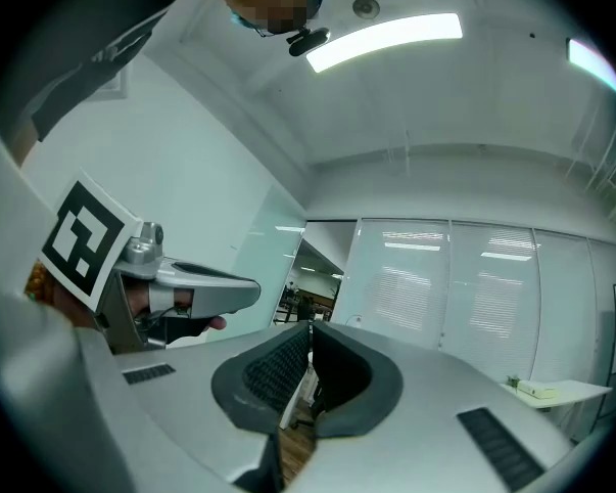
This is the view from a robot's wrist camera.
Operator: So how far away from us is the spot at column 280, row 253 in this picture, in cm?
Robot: about 208.5 cm
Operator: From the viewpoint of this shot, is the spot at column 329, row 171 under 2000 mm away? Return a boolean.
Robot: false
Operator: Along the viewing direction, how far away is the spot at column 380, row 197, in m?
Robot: about 1.810 m
